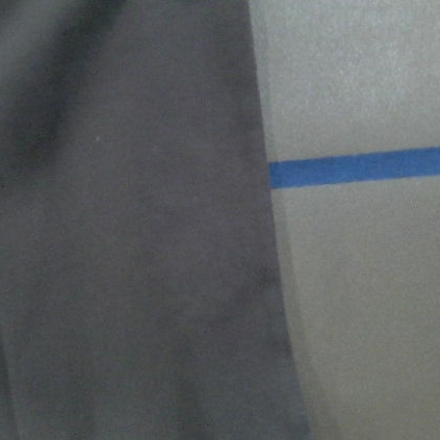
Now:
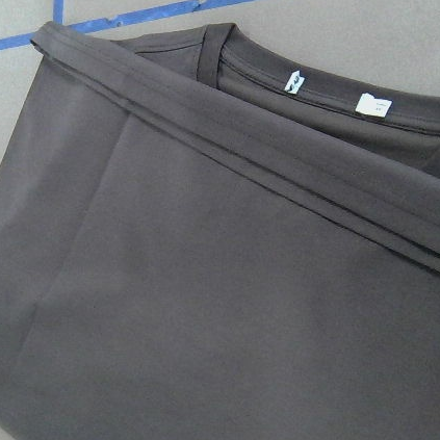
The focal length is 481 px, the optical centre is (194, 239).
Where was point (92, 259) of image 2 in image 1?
out of view
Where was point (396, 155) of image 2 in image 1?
out of view
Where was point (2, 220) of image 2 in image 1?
out of view
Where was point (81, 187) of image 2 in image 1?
out of view
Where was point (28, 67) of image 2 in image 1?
out of view
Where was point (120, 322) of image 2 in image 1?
out of view
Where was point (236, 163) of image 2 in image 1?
out of view
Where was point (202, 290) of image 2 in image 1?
out of view
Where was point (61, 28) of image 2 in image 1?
out of view
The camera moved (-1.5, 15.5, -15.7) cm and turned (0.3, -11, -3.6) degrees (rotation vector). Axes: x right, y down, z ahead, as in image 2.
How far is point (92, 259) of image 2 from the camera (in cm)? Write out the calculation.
In image 1: out of view, so can't triangulate
Depth by eye ≈ 36.6 cm
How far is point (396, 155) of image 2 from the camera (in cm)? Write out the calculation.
In image 1: out of view, so can't triangulate
Depth by eye ≈ 29.7 cm
